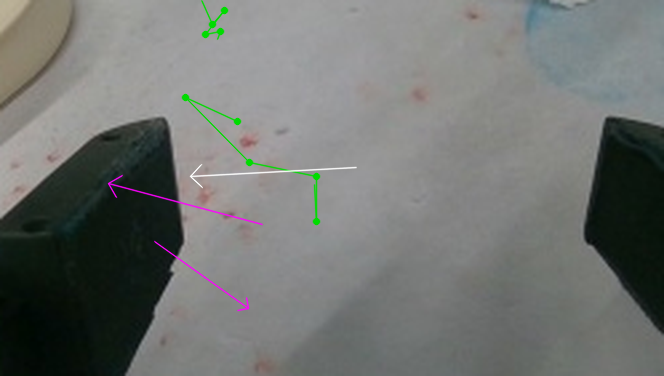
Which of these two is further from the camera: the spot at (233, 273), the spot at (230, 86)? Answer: The spot at (230, 86).
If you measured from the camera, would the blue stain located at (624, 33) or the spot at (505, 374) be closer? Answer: The spot at (505, 374).
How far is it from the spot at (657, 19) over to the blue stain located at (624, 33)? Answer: 0.3 inches.
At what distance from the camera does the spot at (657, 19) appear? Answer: 5.5 inches.
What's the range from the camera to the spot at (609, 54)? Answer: 5.4 inches.
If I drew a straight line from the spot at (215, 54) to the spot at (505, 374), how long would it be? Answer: 4.7 inches.
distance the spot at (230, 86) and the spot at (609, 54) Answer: 3.9 inches.
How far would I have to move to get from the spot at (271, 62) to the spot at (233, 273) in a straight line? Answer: 2.5 inches.
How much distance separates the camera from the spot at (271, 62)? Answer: 6.5 inches.
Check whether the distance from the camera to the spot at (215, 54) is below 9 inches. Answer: Yes.
